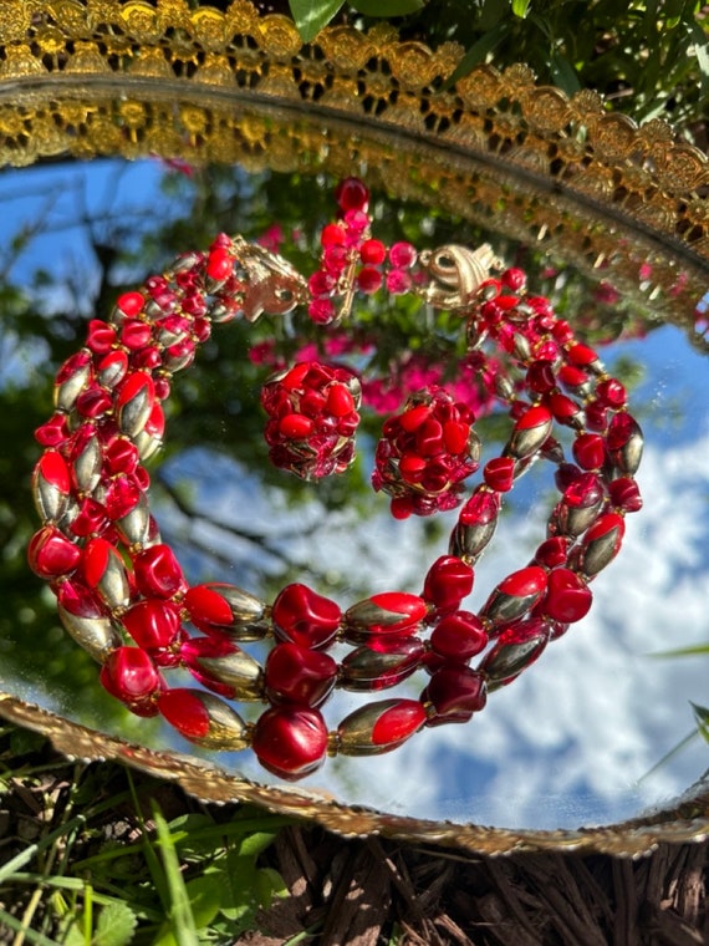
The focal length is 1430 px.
Looking at this photo, is the green grass blade seen at (174, 885) or the gold clasp seen at (457, 274) farther from where the picture was taken? Reply in plain English.
The gold clasp is the farther one.
Which is farther out, the spot at pixel (15, 107) or the clip-on earring seen at (427, 454)? Reply in plain English.
The farther one is the spot at pixel (15, 107).
Distance from the clip-on earring seen at (427, 454) to the green grass blade seen at (174, 885), in cm? Reply in plain English.
Estimated: 12.0 centimeters.
How far into the scene is the red beaded necklace seen at (317, 442), counting from the camera, in cm? Reply in plain English.
That's 35.9 centimeters.
